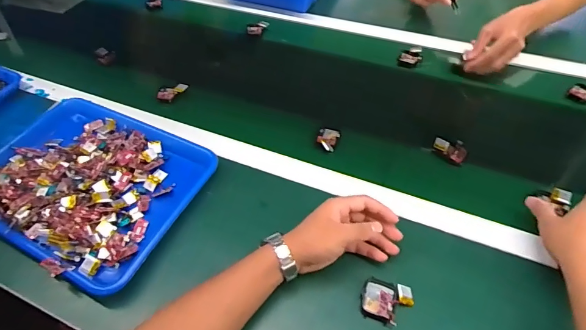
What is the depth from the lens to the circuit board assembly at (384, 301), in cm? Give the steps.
Edges: (361, 292), (413, 305)
Physical size across the line of sight ≈ 6.2 cm
Apparent size = sqrt((413 - 361)^2 + (305 - 292)^2) = 54 px
Focal length ≈ 390 px
Depth = focal length * physical size / apparent size = 390 * 6.2 / 54 = 44.8 cm
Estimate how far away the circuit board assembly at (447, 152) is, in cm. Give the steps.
Edges: (433, 141), (466, 157)
Physical size across the line of sight ≈ 5.7 cm
Apparent size = sqrt((466 - 433)^2 + (157 - 141)^2) = 37 px
Depth = focal length * physical size / apparent size = 390 * 5.7 / 37 = 60.1 cm
